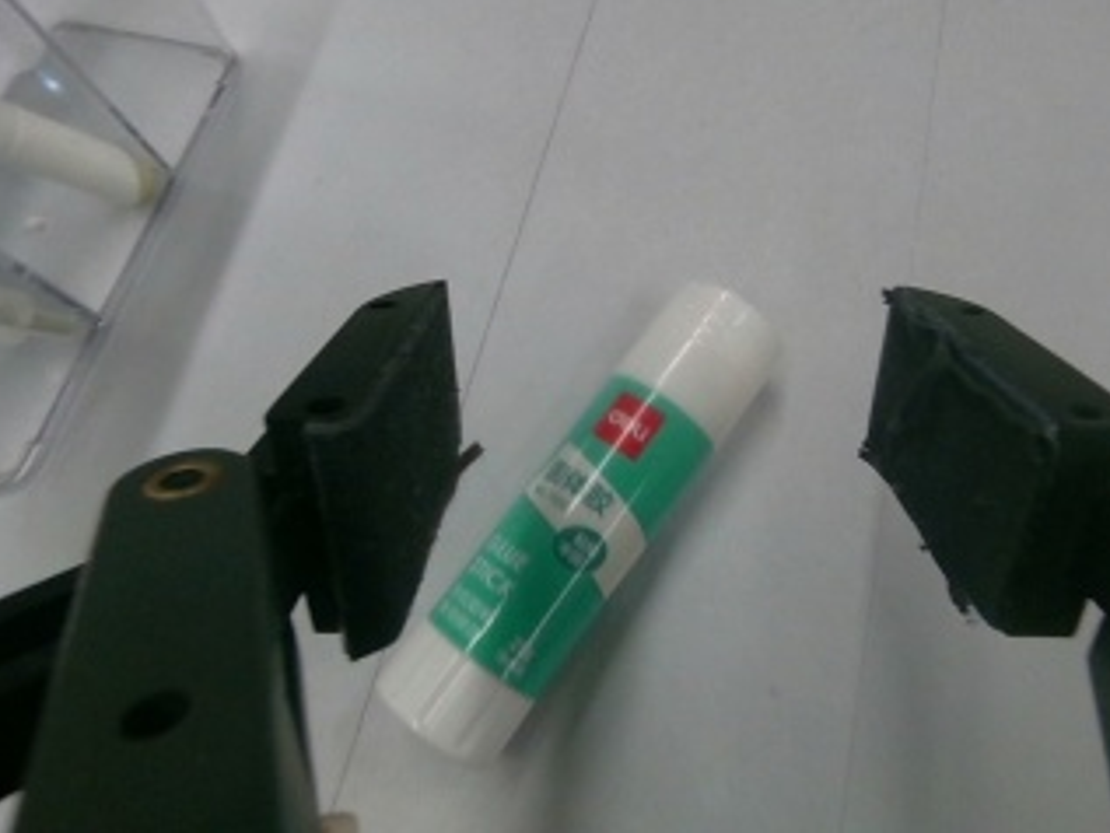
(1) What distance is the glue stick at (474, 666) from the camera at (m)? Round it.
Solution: Approx. 0.12 m
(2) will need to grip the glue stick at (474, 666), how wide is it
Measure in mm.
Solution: Approx. 23 mm
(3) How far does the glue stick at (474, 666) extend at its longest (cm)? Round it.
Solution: Approx. 9 cm
